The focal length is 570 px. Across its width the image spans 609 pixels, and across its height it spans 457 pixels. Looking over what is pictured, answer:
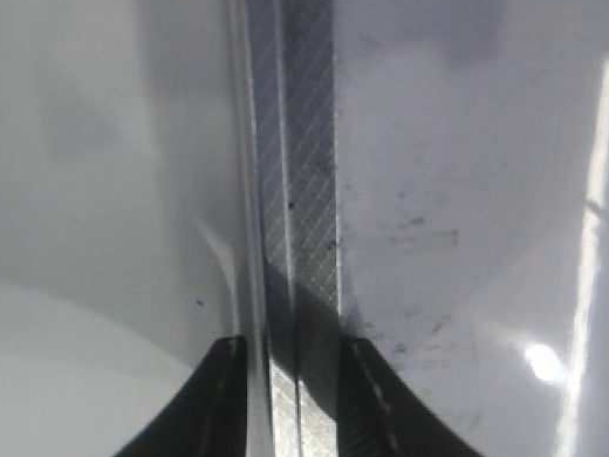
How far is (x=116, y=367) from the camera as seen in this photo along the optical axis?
5.15 inches

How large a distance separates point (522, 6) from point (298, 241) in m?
0.07

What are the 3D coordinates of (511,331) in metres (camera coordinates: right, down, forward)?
(0.055, 0.027, 0.156)

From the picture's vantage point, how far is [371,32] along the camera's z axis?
11.6 centimetres

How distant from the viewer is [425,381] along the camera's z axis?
15.4cm

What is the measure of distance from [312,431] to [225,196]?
2.43 inches

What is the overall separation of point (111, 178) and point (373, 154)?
0.184ft

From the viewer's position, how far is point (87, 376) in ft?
0.42

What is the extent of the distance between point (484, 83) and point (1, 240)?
0.11 metres

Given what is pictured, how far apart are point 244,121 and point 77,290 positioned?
0.05 metres

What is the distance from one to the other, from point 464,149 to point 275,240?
0.05 m

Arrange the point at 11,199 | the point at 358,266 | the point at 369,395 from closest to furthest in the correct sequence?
the point at 369,395 < the point at 11,199 < the point at 358,266

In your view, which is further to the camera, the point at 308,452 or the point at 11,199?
the point at 308,452

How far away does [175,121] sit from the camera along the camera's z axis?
117 millimetres

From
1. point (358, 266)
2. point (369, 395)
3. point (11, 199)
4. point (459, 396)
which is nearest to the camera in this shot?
point (369, 395)

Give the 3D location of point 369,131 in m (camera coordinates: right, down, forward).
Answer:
(0.014, -0.021, 0.126)

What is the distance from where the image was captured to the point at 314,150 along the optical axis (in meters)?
0.12

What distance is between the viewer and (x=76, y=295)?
123mm

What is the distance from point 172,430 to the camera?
0.08m

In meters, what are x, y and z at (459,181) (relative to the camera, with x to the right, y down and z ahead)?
(0.036, -0.011, 0.137)

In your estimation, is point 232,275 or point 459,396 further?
point 459,396

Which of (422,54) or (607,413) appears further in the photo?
(607,413)

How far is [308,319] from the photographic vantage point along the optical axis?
13.2 centimetres
